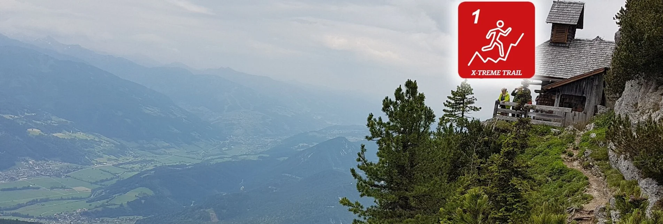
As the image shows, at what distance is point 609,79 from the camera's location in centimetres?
2034

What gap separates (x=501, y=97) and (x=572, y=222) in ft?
46.6

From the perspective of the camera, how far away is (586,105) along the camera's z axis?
25188 millimetres

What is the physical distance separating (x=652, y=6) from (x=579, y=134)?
7599 millimetres

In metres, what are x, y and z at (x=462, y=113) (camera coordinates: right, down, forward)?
(7.34, 0.11, 25.33)

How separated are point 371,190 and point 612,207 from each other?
918cm

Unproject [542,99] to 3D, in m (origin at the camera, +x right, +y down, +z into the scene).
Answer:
(12.98, -0.76, 27.69)

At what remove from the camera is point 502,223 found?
11.2 meters

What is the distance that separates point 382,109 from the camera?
57.7ft

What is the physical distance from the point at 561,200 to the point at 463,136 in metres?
5.32

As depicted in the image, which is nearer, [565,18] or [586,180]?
[586,180]

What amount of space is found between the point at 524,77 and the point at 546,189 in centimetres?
865

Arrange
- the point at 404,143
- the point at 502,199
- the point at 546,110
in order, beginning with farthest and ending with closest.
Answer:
1. the point at 546,110
2. the point at 404,143
3. the point at 502,199

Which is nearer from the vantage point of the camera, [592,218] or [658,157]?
[658,157]

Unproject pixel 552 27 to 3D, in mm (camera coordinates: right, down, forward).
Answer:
(13653, -5214, 27828)

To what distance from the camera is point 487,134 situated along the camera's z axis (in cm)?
1783

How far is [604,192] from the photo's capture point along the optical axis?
13.5m

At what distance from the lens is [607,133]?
12680mm

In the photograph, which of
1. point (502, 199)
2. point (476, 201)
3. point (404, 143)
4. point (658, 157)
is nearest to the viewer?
point (476, 201)

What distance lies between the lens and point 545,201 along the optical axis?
14.6 metres

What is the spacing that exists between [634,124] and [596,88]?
1403 centimetres

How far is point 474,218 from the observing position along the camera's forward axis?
24.7 feet

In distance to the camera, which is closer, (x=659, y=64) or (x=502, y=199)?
(x=502, y=199)
